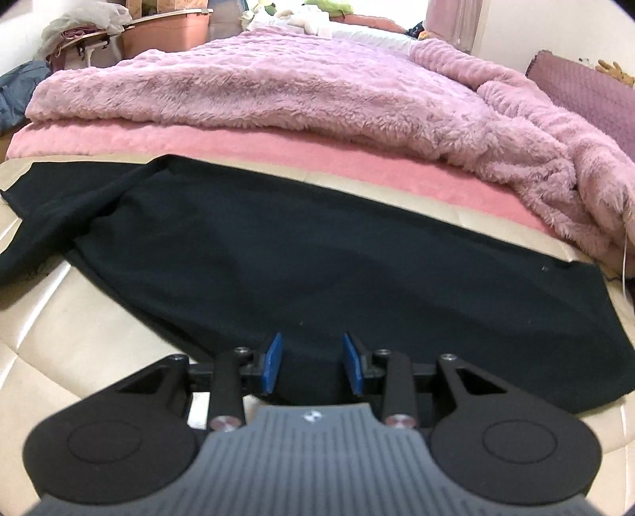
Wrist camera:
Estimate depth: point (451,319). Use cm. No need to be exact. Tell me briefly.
I'd say 19 centimeters.
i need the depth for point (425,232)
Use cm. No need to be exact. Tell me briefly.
Maybe 28 centimeters.
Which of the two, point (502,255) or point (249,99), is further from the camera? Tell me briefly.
The more distant is point (249,99).
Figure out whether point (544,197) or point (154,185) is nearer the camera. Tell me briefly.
Point (154,185) is closer to the camera.
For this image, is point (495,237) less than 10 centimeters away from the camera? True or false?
False
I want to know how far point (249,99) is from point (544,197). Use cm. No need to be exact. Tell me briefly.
I'd say 48 centimeters.
